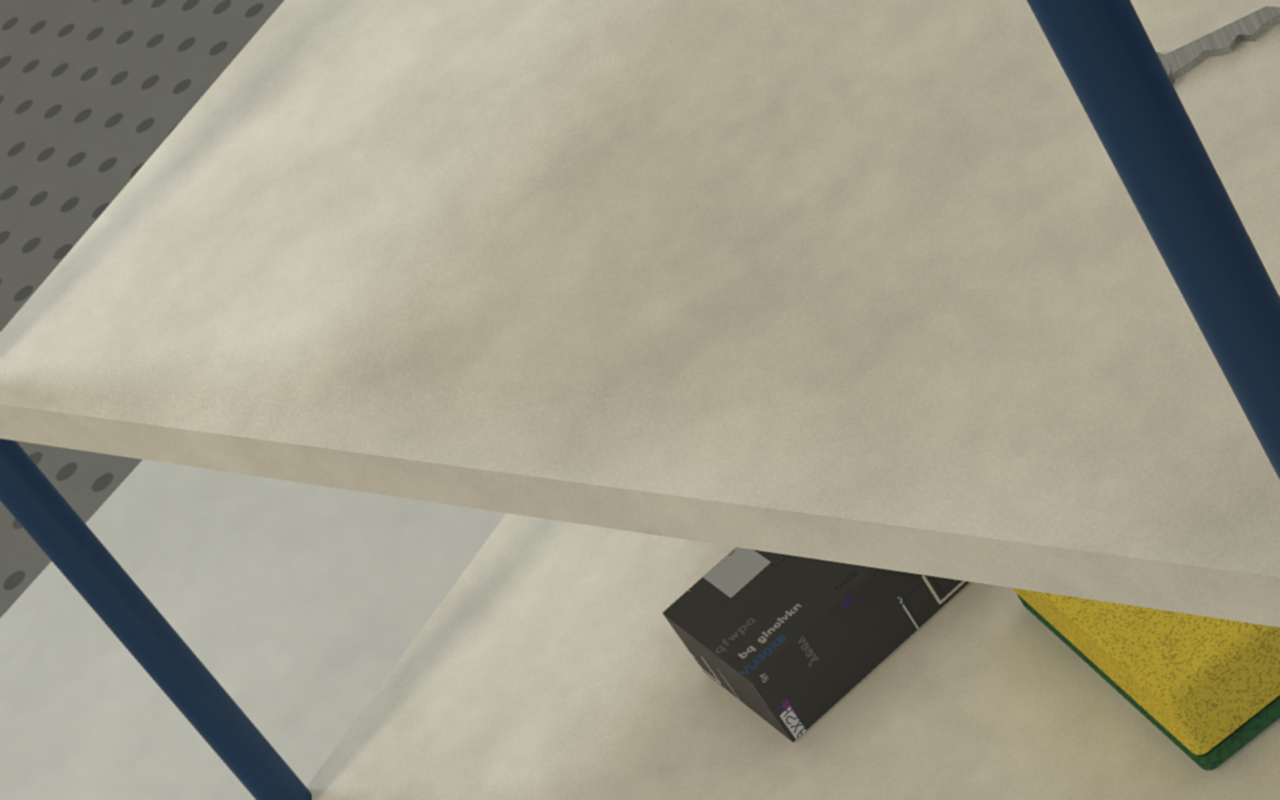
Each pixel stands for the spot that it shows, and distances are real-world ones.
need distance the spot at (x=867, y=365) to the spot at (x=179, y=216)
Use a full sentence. The spot at (x=867, y=365) and the spot at (x=179, y=216) are 11.6 in apart.
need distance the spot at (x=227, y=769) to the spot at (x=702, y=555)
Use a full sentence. The spot at (x=227, y=769) and the spot at (x=702, y=555) are 7.7 in apart.
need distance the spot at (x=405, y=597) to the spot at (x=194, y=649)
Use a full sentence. The spot at (x=405, y=597) and the spot at (x=194, y=649) are 3.7 in apart.
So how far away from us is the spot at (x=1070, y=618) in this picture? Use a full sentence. From where the picture was taken, the spot at (x=1070, y=618) is about 36.4 in away.
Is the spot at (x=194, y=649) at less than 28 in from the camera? No.
